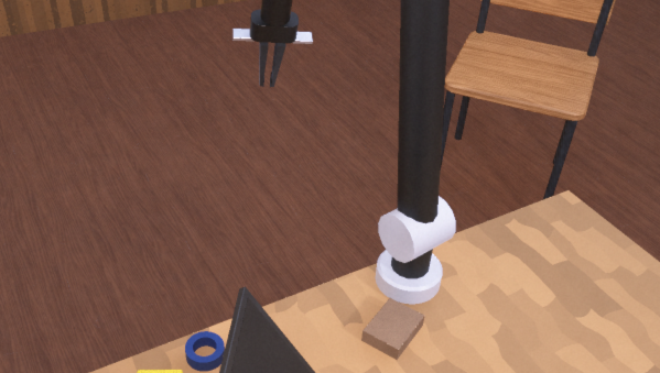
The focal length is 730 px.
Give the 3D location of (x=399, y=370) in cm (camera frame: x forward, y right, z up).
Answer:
(97.1, 9.2, -24.5)

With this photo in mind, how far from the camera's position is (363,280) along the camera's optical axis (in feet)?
3.60

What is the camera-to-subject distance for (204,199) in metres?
2.55

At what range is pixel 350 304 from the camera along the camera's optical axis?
1.06 m

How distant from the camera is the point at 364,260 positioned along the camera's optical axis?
2.36 m

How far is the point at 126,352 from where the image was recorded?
2017 mm

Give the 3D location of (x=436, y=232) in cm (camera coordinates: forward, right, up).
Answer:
(100.2, 14.5, -6.3)

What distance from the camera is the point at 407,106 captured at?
90.6cm

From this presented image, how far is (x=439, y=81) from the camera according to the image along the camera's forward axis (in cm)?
88.7

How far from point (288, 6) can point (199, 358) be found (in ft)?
1.71

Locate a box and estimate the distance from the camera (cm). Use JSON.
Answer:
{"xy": [392, 328], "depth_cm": 99.7}

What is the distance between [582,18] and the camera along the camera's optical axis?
8.120ft
